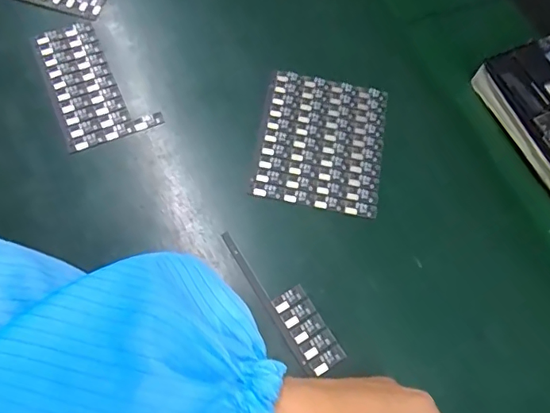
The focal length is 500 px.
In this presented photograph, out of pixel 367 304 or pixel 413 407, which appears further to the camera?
pixel 367 304

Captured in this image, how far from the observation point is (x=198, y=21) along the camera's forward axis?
14.89 inches

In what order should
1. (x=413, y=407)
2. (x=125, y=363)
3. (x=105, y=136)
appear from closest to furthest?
(x=125, y=363) < (x=413, y=407) < (x=105, y=136)

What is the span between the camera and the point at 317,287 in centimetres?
30.1

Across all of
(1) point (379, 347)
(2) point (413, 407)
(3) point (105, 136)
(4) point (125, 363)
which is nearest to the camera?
(4) point (125, 363)

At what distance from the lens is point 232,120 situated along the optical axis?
1.117 feet

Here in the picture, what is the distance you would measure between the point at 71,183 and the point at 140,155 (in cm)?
4.7

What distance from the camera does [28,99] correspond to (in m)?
0.329

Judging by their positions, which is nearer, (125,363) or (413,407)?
(125,363)

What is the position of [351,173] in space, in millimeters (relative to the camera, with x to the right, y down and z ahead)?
(50, -22, 333)

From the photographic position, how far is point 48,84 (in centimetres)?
33.4

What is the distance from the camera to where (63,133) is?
32.1cm

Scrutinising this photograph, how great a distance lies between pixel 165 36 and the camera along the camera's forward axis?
0.366 metres

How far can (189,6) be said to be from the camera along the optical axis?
0.380m

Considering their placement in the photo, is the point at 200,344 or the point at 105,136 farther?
the point at 105,136

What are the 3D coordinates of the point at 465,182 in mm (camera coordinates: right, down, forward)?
(130, -17, 344)

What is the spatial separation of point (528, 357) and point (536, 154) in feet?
0.452

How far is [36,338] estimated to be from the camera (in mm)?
194

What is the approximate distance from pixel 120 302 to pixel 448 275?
203 mm

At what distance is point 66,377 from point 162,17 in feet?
0.899

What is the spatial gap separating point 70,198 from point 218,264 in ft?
0.336

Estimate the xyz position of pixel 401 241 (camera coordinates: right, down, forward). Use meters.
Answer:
(0.080, 0.022, 0.318)

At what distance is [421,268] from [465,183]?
74mm
